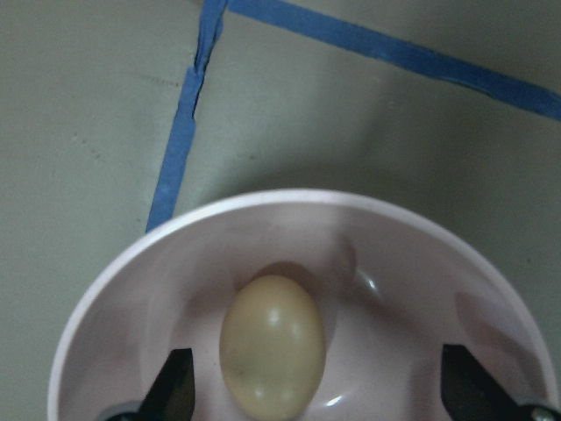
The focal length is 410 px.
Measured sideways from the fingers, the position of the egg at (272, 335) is 1.6 cm left.
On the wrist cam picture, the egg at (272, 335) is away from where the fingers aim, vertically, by 1.3 cm up.
